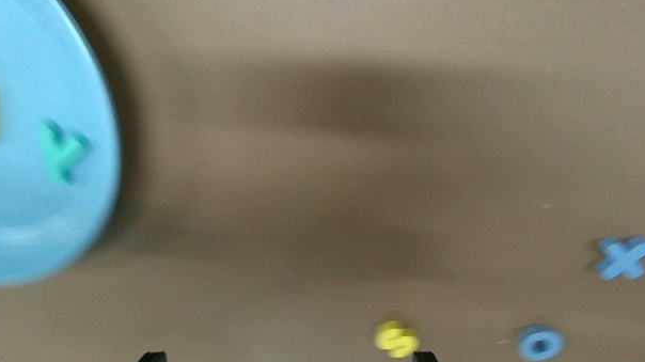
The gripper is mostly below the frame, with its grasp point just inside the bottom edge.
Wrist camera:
[request] Estimate the straight-line distance from the gripper tips to the blue plate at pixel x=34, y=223. (in millimeters) Return JSON.
[reply] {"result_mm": 183}
